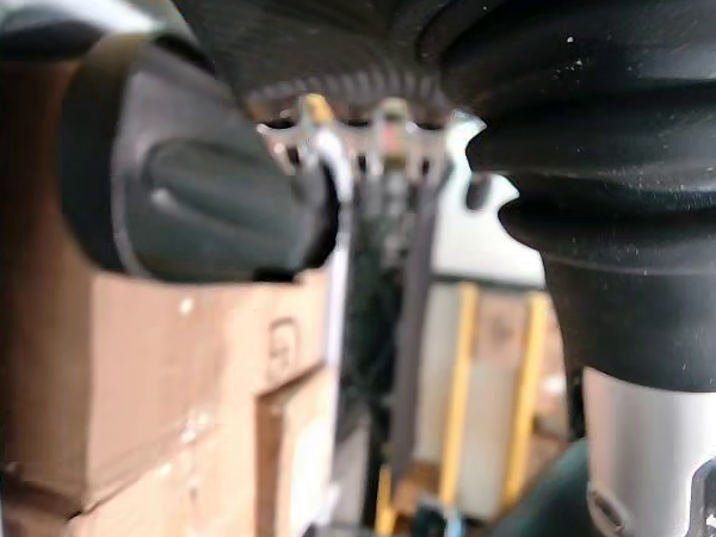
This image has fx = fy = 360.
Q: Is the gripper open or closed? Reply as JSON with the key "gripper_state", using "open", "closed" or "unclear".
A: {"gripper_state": "unclear"}
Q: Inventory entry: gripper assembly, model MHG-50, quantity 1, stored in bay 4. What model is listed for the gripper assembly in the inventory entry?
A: MHG-50
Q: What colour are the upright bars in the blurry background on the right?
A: Yellow
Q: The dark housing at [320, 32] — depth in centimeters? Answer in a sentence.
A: Relative to the camera, the dark housing at [320, 32] sits at a depth of 7.9cm.
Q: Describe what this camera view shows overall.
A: Dark equipment parts fill the top of the view, with a ribbed black piece ending in a silvery section on the right and a dark rounded part on the left. Behind them, out of focus, are brown cardboard boxes on the left and some yellow bars on the right. The background is too blurry to make out in detail.
